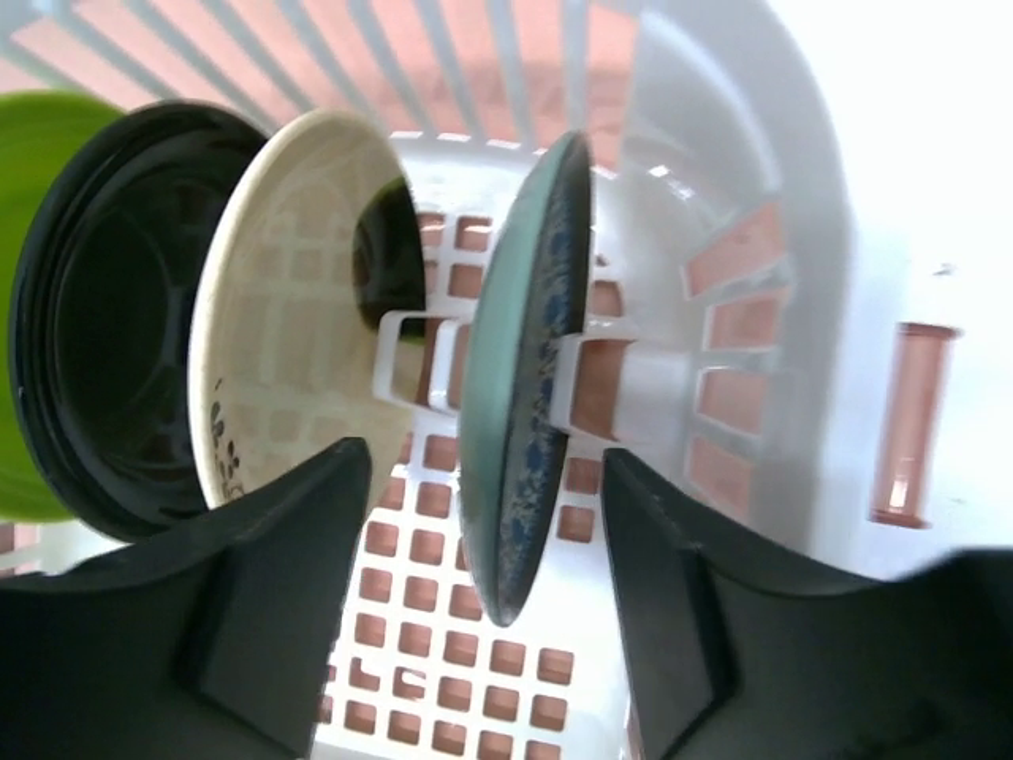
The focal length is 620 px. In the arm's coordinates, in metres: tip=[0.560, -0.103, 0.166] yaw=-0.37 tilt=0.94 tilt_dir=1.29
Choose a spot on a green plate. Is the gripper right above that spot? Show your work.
Green plate: at (43, 125)
Going straight down, the gripper lands at: (481, 455)
Offset right in the picture ≈ -0.145 m
Offset up in the picture ≈ 0.101 m
Picture right, in the arm's axes = (cos(yaw), sin(yaw)) = (cos(-0.37), sin(-0.37)) = (0.932, -0.362)
Picture up, in the arm's axes = (-sin(yaw), cos(yaw)) = (0.362, 0.932)
Move = offset right · picture right + offset up · picture up = -0.145 · (0.932, -0.362) + 0.101 · (0.362, 0.932) = (-0.099, 0.147) m
Target = tip + move = (0.560, -0.103) + (-0.099, 0.147) = (0.461, 0.044) m
Length of the move = √((-0.099)² + 0.147²) = 0.177 m
Lined up (within 0.02 m)? 0.177 ≥ 0.02, so no
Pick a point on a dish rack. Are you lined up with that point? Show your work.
Dish rack: at (736, 146)
Going straight down, the gripper lands at: (481, 455)
Offset right in the picture ≈ 0.064 m
Offset up in the picture ≈ 0.078 m
Picture right, in the arm's axes = (cos(yaw), sin(yaw)) = (cos(-0.37), sin(-0.37)) = (0.932, -0.362)
Picture up, in the arm's axes = (-sin(yaw), cos(yaw)) = (0.362, 0.932)
Move = offset right · picture right + offset up · picture up = 0.064 · (0.932, -0.362) + 0.078 · (0.362, 0.932) = (0.088, 0.050) m
Target = tip + move = (0.560, -0.103) + (0.088, 0.050) = (0.648, -0.053) m
Length of the move = √(0.088² + 0.050²) = 0.101 m
Lined up (within 0.02 m)? 0.101 ≥ 0.02, so no
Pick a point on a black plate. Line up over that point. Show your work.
Black plate: at (121, 233)
Going straight down, the gripper lands at: (481, 455)
Offset right in the picture ≈ -0.107 m
Offset up in the picture ≈ 0.061 m
Picture right, in the arm's axes = (cos(yaw), sin(yaw)) = (cos(-0.37), sin(-0.37)) = (0.932, -0.362)
Picture up, in the arm's axes = (-sin(yaw), cos(yaw)) = (0.362, 0.932)
Move = offset right · picture right + offset up · picture up = -0.107 · (0.932, -0.362) + 0.061 · (0.362, 0.932) = (-0.078, 0.096) m
Target = tip + move = (0.560, -0.103) + (-0.078, 0.096) = (0.482, -0.007) m
Length of the move = √((-0.078)² + 0.096²) = 0.124 m
Lined up before moving (within 0.02 m)? 0.124 ≥ 0.02, so no
